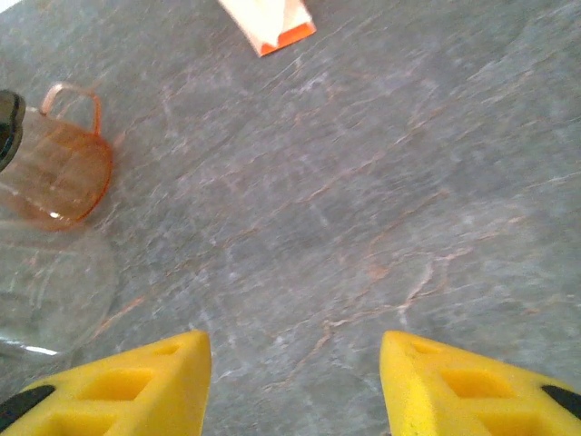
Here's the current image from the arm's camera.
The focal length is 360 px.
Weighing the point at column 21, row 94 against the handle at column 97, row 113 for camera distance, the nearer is the handle at column 97, row 113.
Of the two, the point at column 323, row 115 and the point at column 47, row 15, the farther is the point at column 47, row 15.
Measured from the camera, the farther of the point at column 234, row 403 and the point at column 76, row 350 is the point at column 76, row 350.
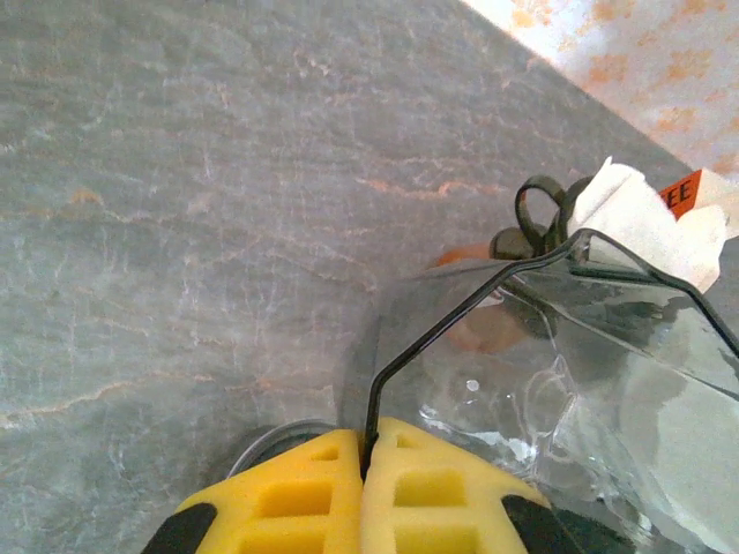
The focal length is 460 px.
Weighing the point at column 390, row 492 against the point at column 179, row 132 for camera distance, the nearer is the point at column 390, row 492.
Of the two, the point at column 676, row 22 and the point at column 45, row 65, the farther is the point at column 676, row 22.
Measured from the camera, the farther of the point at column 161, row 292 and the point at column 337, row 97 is the point at column 337, row 97.
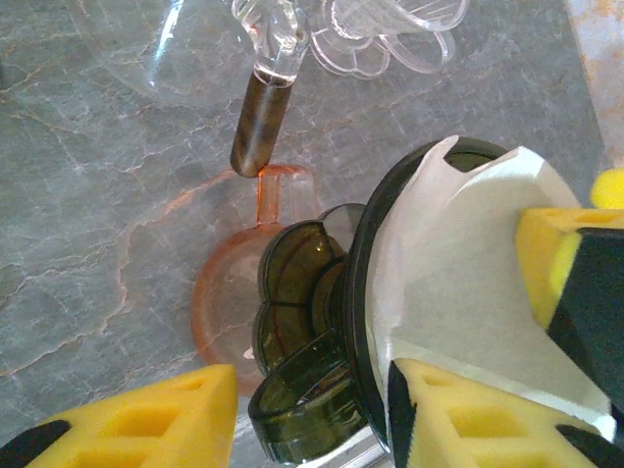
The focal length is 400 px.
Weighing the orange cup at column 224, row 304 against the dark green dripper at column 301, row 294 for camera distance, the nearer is the dark green dripper.
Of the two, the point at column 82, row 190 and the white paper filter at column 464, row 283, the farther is the point at column 82, row 190.
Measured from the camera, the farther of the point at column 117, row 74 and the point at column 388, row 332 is the point at column 117, row 74.
